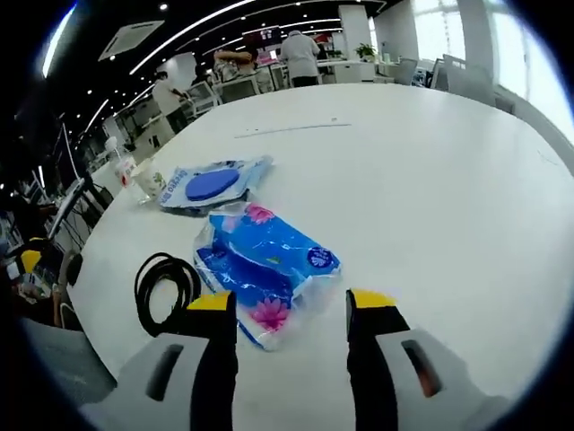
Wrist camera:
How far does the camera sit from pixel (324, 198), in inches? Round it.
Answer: Approximately 9 inches.
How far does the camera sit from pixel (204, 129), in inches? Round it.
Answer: Approximately 24 inches.
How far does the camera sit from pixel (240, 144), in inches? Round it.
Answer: Approximately 16 inches.
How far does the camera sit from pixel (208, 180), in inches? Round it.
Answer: Approximately 12 inches.
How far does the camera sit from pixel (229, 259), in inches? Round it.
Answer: Approximately 7 inches.
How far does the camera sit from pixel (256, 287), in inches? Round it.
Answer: Approximately 6 inches.
